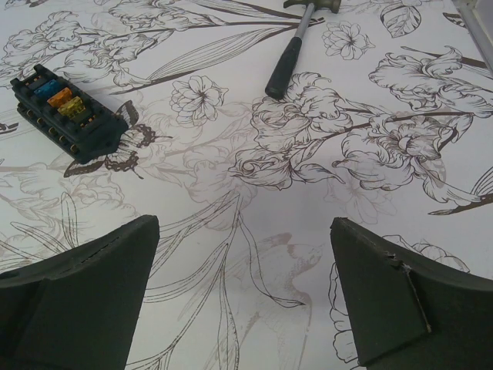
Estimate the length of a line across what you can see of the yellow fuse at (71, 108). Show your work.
Actual size ≈ 1.8 cm
Opposite edges: (63, 114), (82, 101)
Size in the image = sqrt((82 - 63)^2 + (114 - 101)^2) = 23 px
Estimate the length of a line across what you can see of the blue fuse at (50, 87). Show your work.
Actual size ≈ 1.9 cm
Opposite edges: (38, 96), (58, 83)
Size in the image = sqrt((58 - 38)^2 + (96 - 83)^2) = 24 px
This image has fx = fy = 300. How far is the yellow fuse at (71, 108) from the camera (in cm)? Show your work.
Depth = focal length * actual size / size in the image = 300 * 1.8 / 23 = 23.5 cm
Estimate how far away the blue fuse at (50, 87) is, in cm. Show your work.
Depth = focal length * actual size / size in the image = 300 * 1.9 / 24 = 23.8 cm
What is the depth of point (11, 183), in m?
0.245
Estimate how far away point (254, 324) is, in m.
0.195
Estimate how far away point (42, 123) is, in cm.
25.4
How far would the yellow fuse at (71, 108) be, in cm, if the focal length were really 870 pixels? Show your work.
Depth = focal length * actual size / size in the image = 870 * 1.8 / 23 = 68.1 cm
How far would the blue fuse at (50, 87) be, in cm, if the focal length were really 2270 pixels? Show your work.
Depth = focal length * actual size / size in the image = 2270 * 1.9 / 24 = 179.7 cm
